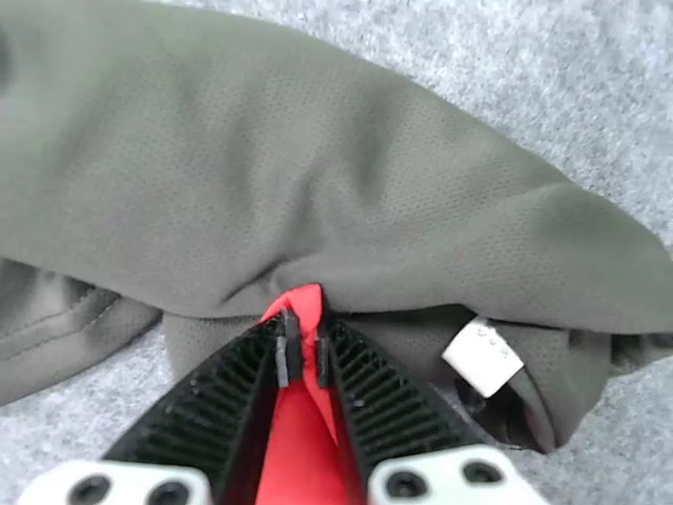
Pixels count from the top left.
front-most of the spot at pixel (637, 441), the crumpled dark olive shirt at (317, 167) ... The crumpled dark olive shirt at (317, 167)
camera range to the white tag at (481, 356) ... 14 centimetres
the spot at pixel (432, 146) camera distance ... 13 centimetres
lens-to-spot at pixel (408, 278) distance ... 13 centimetres
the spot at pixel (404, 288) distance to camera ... 13 centimetres
